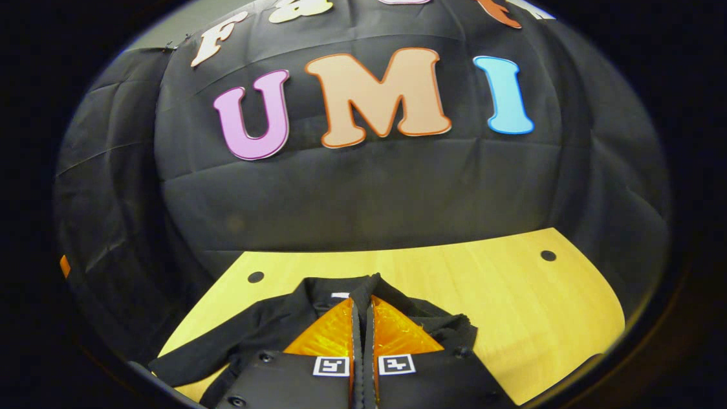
Query: How far does pixel (315, 89) lie from the point of view of this shot in centimeters? Reply in plain English.
Result: In this image, the depth of pixel (315, 89) is roughly 50.1 cm.
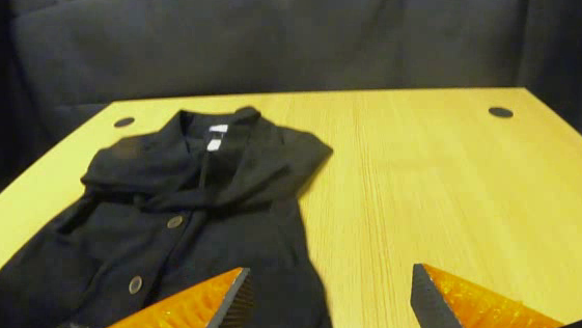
Query: How far does pixel (287, 237) lie from the point of view of this shot in centimeters? Reply in plain English.
Result: In this image, the depth of pixel (287, 237) is roughly 37.0 cm.
